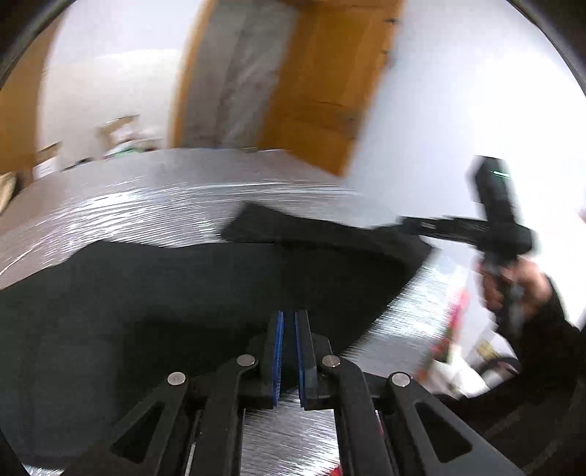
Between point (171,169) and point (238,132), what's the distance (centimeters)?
154.0 cm.

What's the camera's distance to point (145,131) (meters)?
1.009 m.

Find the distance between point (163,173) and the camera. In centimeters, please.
38.8 cm.

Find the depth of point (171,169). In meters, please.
0.412 m.

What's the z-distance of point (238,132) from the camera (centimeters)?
167.0 cm.

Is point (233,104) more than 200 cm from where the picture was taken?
No.

